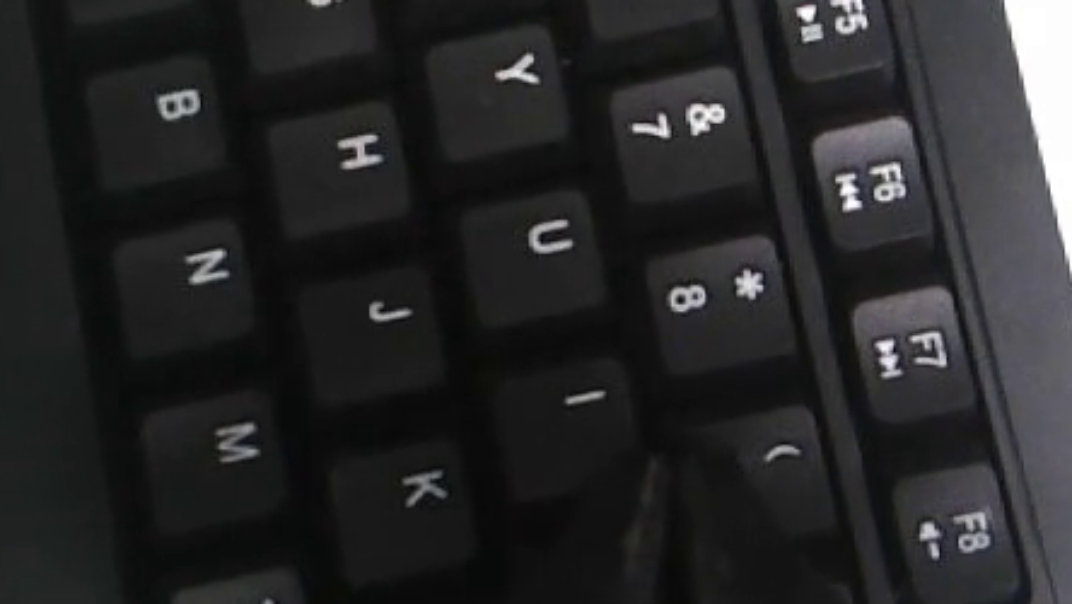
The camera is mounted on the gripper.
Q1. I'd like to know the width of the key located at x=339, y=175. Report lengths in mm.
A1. 14 mm

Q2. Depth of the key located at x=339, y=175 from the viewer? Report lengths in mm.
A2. 131 mm

